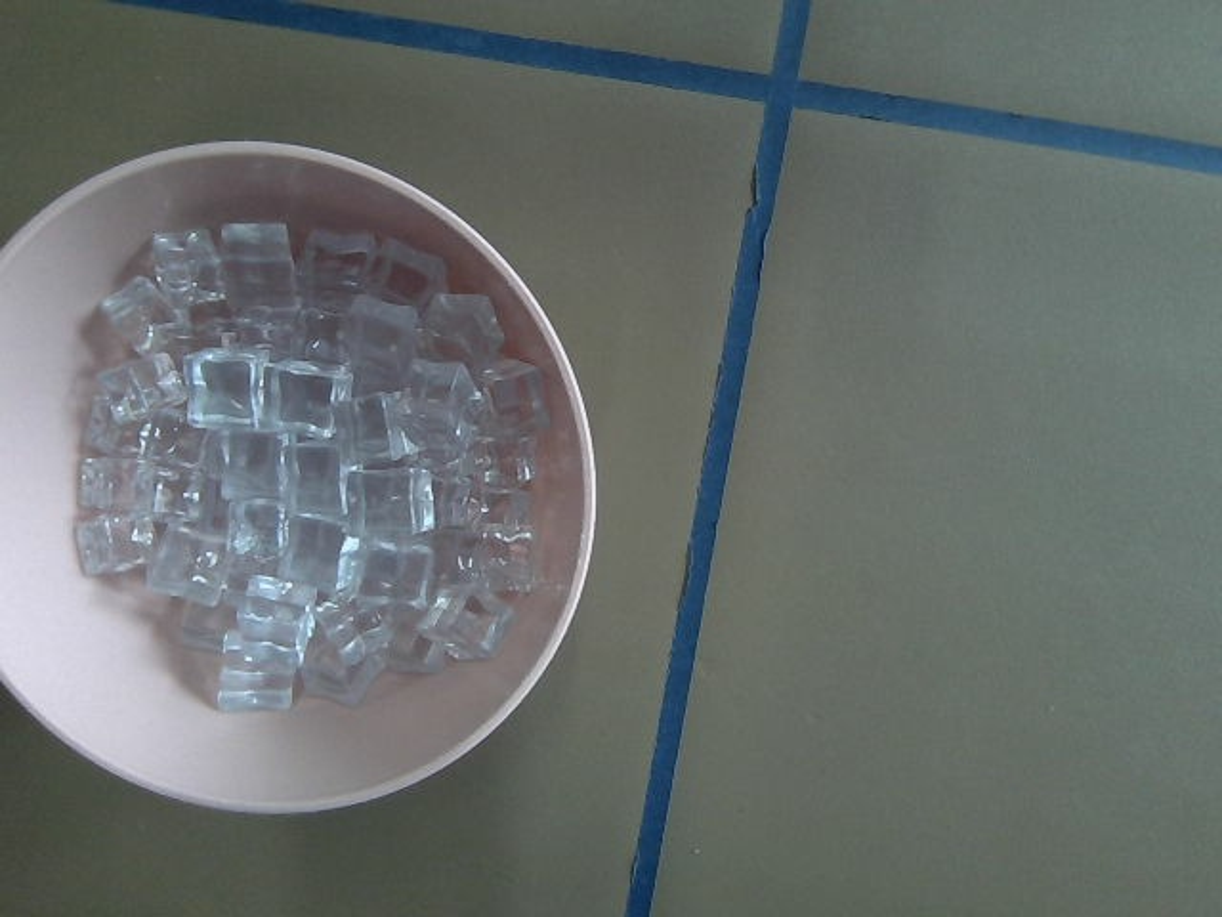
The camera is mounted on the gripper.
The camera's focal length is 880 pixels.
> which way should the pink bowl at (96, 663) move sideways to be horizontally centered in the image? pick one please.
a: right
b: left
a
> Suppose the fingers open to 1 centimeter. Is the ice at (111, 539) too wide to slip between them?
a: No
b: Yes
b
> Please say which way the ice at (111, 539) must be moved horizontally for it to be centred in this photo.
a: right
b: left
a
